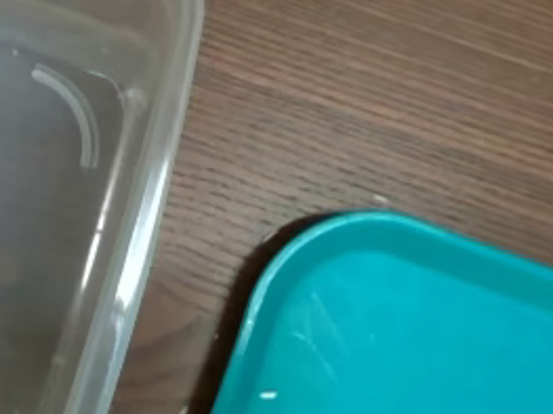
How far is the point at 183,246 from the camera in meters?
0.25

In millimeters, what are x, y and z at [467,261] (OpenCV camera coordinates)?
(72, 21, 266)

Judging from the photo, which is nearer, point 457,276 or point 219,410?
point 219,410

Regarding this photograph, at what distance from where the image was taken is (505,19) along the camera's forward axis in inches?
11.25

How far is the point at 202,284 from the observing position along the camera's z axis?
0.823 ft

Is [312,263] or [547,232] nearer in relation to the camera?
[312,263]

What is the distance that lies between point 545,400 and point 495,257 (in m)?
0.06

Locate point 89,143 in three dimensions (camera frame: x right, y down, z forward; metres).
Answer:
(-0.068, -0.023, 0.241)

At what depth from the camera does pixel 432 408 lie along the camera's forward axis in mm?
266

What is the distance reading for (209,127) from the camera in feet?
0.84

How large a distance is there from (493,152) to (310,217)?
0.263 ft

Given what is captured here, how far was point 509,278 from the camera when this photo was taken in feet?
0.89

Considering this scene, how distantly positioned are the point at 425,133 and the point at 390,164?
20 millimetres

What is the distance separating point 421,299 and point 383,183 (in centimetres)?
4.7

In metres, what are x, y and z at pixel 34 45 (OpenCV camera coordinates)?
(-0.087, -0.058, 0.239)

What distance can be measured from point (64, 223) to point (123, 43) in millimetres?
69

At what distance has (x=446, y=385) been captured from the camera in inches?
10.55

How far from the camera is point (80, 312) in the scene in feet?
0.78

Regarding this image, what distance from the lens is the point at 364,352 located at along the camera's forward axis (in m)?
0.26

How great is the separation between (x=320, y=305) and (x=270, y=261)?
0.082 feet

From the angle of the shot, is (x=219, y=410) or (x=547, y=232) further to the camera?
(x=547, y=232)
